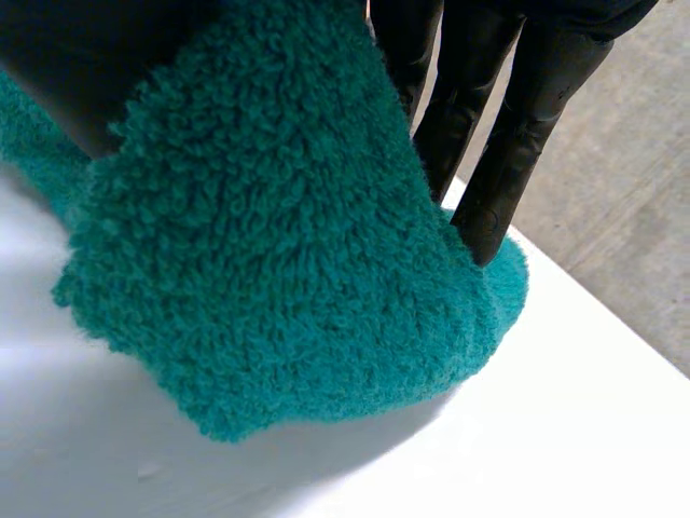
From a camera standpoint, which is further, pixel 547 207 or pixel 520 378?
pixel 547 207

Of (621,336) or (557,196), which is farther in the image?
(557,196)

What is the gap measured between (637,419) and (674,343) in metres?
0.309

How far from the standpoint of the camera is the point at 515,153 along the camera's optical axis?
0.390ft

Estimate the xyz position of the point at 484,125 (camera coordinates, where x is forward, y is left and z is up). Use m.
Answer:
(0.651, -0.220, 0.199)

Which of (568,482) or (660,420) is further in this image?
(660,420)

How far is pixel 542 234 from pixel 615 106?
0.605 feet

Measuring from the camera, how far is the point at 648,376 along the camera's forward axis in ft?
1.207

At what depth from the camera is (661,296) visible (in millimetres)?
502

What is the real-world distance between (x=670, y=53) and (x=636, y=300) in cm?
30.0

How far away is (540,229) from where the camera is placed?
1.952 feet

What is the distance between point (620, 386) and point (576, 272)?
303mm

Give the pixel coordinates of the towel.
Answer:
(271, 248)

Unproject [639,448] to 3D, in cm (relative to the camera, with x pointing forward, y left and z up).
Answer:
(22.8, -16.2, -10.4)

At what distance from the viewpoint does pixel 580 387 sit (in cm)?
24.6

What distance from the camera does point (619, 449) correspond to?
213mm

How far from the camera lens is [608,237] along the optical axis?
0.540 meters

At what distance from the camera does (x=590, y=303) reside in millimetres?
484
